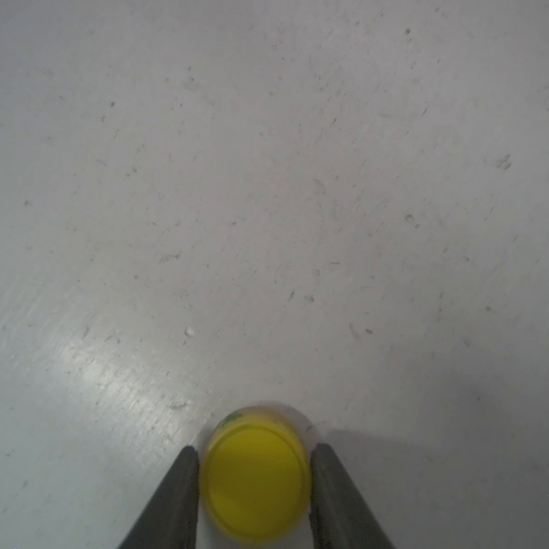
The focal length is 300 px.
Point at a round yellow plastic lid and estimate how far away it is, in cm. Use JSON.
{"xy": [254, 470], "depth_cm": 8.6}
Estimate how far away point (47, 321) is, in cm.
10.3
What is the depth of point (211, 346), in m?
0.102
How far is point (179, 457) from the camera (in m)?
0.086
